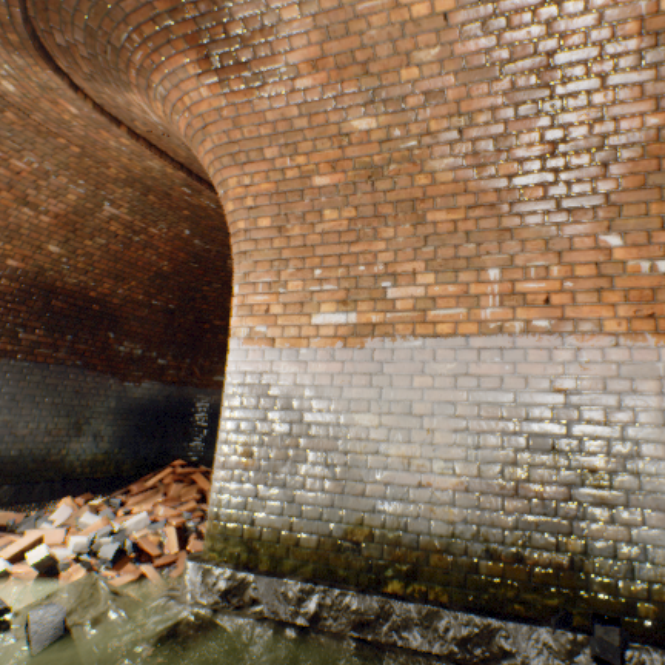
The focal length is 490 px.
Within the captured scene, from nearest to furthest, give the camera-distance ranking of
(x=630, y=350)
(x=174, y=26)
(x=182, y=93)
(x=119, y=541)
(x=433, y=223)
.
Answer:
(x=630, y=350) → (x=433, y=223) → (x=174, y=26) → (x=182, y=93) → (x=119, y=541)

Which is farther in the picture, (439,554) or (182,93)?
(182,93)

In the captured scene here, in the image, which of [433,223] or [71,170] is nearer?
[433,223]

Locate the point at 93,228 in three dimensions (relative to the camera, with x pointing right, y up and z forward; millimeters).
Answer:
(-3452, 1575, 7644)

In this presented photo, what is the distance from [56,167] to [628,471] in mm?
7064

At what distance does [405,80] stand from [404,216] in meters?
0.96

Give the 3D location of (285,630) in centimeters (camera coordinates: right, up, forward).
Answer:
(-26, -184, 335)

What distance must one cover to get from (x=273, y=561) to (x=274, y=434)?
2.79 ft

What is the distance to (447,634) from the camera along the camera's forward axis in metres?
3.00

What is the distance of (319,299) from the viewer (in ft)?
12.9

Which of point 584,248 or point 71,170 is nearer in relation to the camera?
point 584,248

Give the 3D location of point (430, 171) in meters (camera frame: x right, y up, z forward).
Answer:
(0.73, 1.20, 3.47)

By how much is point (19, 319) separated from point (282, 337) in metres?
5.26

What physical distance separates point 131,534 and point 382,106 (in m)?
4.21

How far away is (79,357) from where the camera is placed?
8383 millimetres

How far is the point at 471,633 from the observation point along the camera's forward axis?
293 cm

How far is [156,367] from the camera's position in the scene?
31.9 feet

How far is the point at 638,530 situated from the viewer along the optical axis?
270 centimetres

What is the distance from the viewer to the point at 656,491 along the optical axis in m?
2.68

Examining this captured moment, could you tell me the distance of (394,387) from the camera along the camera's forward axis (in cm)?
353

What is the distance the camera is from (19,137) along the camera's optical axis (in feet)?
19.8

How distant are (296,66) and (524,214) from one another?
6.64 ft

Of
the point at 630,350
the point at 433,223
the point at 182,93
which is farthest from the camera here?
the point at 182,93
